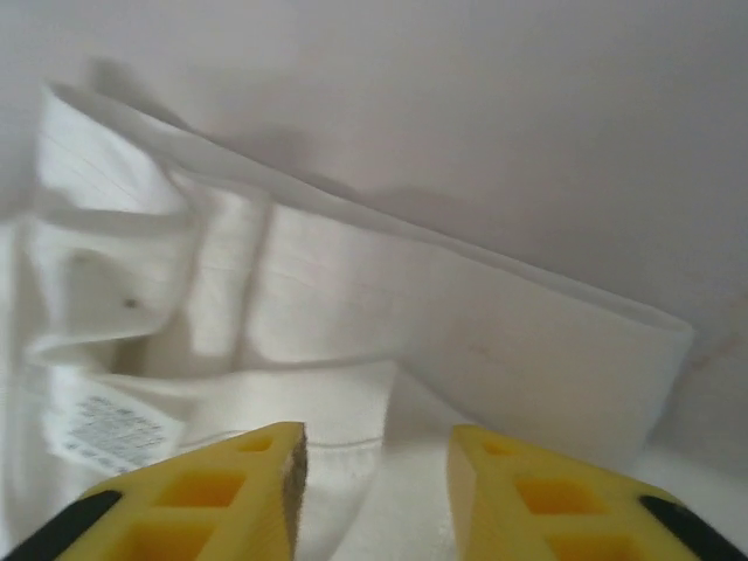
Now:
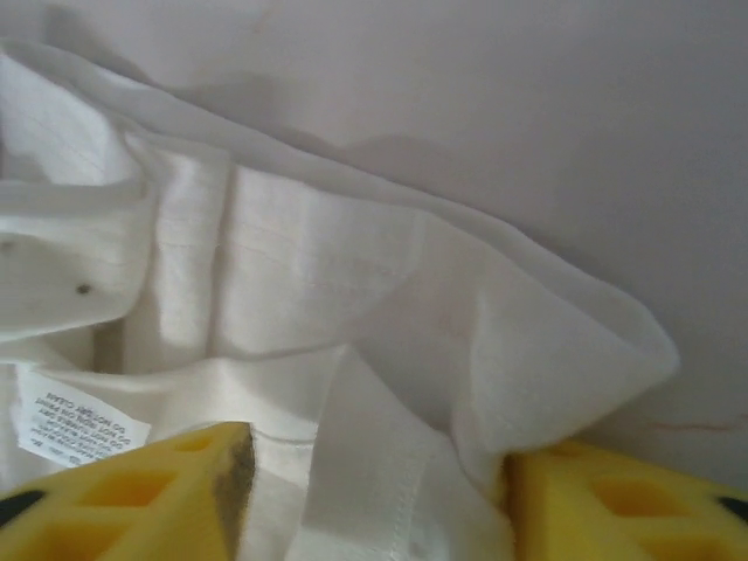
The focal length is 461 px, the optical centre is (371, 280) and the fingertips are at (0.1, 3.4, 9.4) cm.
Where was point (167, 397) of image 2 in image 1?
[207, 399]
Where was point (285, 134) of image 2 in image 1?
[313, 180]
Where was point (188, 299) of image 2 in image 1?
[223, 316]
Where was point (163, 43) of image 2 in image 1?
[201, 97]
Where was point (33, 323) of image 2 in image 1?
[87, 330]
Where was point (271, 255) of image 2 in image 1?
[304, 281]
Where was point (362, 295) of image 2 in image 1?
[388, 316]
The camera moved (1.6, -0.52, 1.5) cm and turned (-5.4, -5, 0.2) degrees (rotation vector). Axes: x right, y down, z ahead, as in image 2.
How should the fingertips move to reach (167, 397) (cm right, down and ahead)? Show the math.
In image 1: (207, 399)
Lens distortion: small
Without the rotation = (207, 399) rotated by (5.4, 5, -0.2) degrees = (254, 352)
Parallax in x = 254 − 167 = 87 px
Pixels from centre = 254 − 371 = -117 px
Depth = (focal length × move right − pixels from centre × move ahead) / parallax = (461 × 1.6 − (-117) × 1.5) / 87 = (737.6 − (-175.5)) / 87 = 913.1 / 87 = 10.5 cm
Right of the camera = (x − centre x) × depth / focal length = (167 − 371) × 10.5 / 461 = -4.6 cm
Down from the camera = (y − centre y) × depth / focal length = (397 − 280) × 10.5 / 461 = 2.7 cm
From the fingertips = (right, down, depth) − fingertips = (-4.6, 2.7, 10.5) − (0.1, 3.4, 9.4) = (-4.7, -0.7, 1.1) cm
Between the fingers? maybe
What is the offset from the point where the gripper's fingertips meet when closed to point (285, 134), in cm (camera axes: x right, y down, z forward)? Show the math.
In image 1: (313, 180)
Lens distortion: small
Without the rotation = (313, 180) rotated by (5.4, 5, -0.2) degrees = (352, 134)
Parallax in x = 352 − 285 = 67 px
Pixels from centre = 352 − 371 = -19 px
Depth = (focal length × move right − pixels from centre × move ahead) / parallax = (461 × 1.6 − (-19) × 1.5) / 67 = (737.6 − (-28.5)) / 67 = 766.1 / 67 = 11.4 cm
Right of the camera = (x − centre x) × depth / focal length = (285 − 371) × 11.4 / 461 = -2.1 cm
Down from the camera = (y − centre y) × depth / focal length = (134 − 280) × 11.4 / 461 = -3.6 cm
From the fingertips = (right, down, depth) − fingertips = (-2.1, -3.6, 11.4) − (0.1, 3.4, 9.4) = (-2.2, -7.0, 2.0) cm
Between the fingers? no
